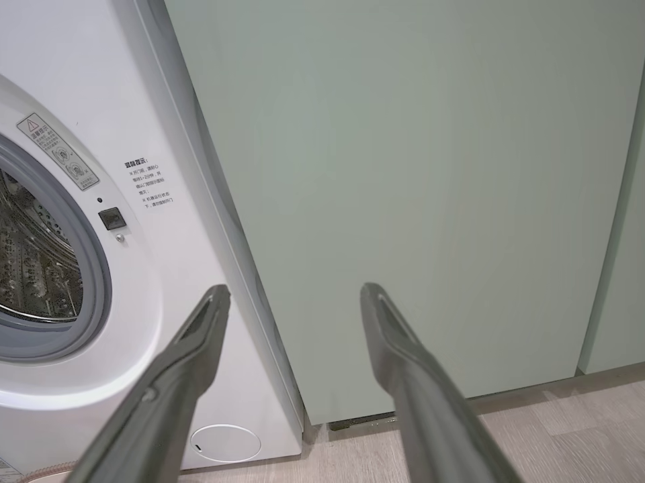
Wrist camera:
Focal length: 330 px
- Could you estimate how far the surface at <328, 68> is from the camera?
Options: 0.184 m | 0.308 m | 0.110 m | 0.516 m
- 0.308 m
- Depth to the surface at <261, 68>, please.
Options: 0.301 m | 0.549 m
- 0.301 m
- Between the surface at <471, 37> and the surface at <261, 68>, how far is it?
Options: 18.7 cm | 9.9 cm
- 18.7 cm
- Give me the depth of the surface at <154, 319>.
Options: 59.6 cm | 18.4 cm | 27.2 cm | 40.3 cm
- 40.3 cm
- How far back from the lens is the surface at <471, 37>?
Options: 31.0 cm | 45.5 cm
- 31.0 cm
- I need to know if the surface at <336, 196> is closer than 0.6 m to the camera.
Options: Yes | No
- Yes
